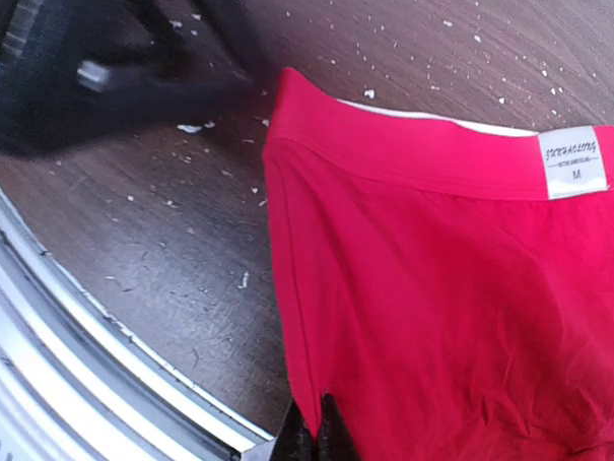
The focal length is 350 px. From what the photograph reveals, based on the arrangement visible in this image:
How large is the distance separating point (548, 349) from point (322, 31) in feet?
0.624

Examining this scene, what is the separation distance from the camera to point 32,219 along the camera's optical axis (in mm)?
144

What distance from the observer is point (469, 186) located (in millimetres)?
141

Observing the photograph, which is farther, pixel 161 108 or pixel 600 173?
pixel 600 173

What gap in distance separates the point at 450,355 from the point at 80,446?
0.191m

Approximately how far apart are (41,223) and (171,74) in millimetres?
104

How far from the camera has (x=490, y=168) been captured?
0.143m

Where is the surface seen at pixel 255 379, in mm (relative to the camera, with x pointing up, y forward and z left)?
(-64, 137, 22)

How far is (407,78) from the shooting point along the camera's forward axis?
0.499 feet

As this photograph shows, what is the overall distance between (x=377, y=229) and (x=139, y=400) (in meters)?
0.138

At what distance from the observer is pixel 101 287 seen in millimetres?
141

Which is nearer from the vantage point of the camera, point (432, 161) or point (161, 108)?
point (161, 108)

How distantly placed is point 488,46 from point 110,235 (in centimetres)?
22.1

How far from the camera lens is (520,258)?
0.132 meters

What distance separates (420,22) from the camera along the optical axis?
0.156 meters

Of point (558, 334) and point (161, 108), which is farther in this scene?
point (558, 334)

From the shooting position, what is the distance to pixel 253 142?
0.486ft

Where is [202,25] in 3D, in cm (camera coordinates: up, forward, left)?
(10.8, 15.5, 5.6)

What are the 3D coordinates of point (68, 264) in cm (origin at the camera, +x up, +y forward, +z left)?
(-1.7, 14.2, 11.8)

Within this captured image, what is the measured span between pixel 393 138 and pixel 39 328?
203 mm

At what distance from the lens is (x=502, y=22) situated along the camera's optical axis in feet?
0.517
